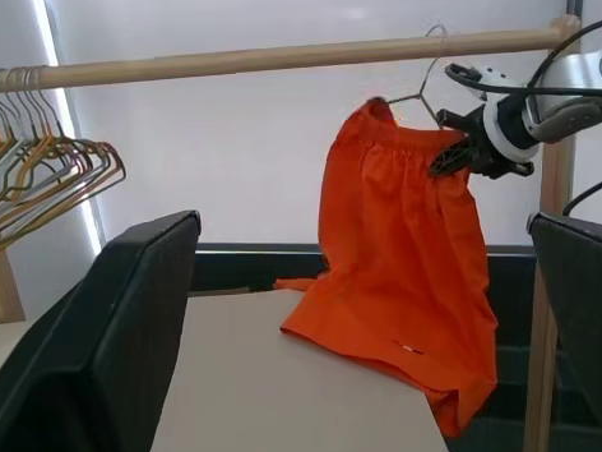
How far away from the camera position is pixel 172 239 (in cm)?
8.8

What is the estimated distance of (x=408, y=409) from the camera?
1.493 feet

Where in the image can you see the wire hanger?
(420,93)

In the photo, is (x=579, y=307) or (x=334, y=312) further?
(x=334, y=312)

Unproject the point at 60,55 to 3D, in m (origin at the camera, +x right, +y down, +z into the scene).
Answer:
(-0.568, -0.404, 1.177)

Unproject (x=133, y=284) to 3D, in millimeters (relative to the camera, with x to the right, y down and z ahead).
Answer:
(-24, 8, 72)

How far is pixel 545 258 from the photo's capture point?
4.00 inches

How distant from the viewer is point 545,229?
3.97 inches

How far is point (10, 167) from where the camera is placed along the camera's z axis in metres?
0.636

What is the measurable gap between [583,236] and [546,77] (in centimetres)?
38.6

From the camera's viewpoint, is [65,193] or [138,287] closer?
[138,287]

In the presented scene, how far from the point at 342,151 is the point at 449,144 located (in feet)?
0.477

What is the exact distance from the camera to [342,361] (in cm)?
52.7

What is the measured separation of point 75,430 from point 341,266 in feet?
1.943

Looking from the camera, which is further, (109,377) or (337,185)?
(337,185)

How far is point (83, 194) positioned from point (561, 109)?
58.3 cm

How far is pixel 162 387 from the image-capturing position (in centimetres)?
8.4

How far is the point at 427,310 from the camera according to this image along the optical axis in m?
0.604
